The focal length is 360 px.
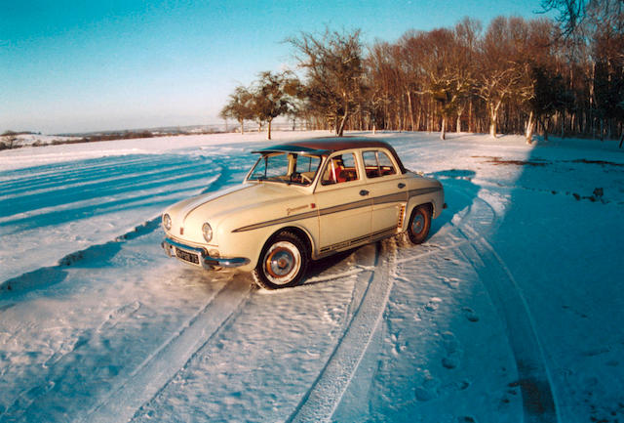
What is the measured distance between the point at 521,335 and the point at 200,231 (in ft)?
11.8

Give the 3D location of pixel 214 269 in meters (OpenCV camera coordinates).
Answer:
(-1.15, 0.68, 4.32)

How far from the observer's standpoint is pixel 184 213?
467 centimetres

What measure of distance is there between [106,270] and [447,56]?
50.7 metres

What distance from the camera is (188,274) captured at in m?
5.32

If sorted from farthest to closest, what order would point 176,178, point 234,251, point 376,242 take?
point 176,178
point 376,242
point 234,251

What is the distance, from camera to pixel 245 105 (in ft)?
172

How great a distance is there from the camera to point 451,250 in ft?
19.7

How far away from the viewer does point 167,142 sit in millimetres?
46500

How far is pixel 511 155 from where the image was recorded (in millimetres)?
21375

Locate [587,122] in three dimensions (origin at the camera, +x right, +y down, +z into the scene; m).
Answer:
(33.87, -10.91, 44.62)

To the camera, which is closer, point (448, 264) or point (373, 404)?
point (373, 404)

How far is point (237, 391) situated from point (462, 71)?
43.1m

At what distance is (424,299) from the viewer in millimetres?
4316

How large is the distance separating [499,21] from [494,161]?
41234 millimetres

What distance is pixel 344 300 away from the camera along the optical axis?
14.4 ft

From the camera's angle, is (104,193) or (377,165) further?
(104,193)

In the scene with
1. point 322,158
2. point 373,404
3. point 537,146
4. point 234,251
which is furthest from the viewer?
point 537,146

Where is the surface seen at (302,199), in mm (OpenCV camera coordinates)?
(-120, -152, 4719)

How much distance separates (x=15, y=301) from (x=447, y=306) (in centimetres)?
520

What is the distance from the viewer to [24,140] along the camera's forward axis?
56.9 m

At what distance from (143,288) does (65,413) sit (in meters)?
2.24

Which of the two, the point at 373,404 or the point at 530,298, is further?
the point at 530,298
